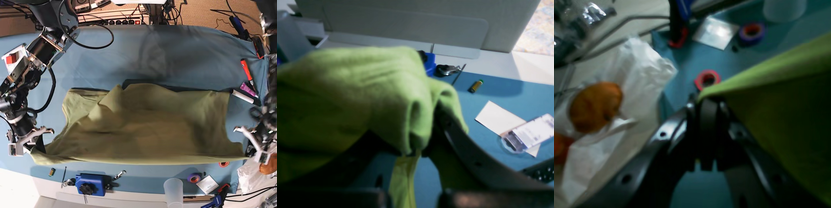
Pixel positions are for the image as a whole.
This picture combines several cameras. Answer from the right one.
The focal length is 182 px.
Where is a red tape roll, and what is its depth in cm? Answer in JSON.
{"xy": [707, 79], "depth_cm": 36.4}
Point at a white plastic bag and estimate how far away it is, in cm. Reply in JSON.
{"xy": [623, 110], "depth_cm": 33.9}
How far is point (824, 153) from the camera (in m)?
0.242
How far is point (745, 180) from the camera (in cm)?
7.5
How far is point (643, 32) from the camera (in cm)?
47.9
